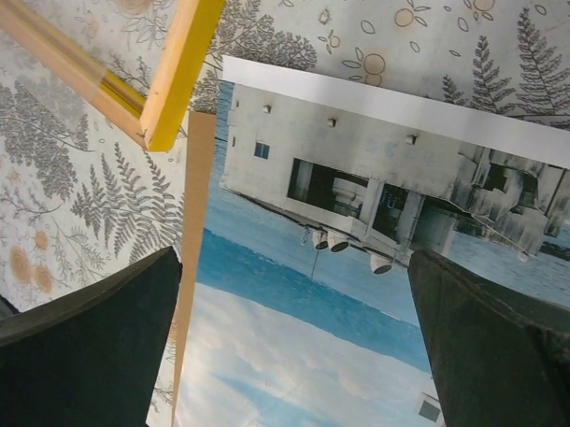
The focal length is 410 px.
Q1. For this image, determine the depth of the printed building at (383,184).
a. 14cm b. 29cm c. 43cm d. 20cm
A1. d

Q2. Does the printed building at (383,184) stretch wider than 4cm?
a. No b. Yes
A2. b

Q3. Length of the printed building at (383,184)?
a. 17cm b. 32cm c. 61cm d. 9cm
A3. a

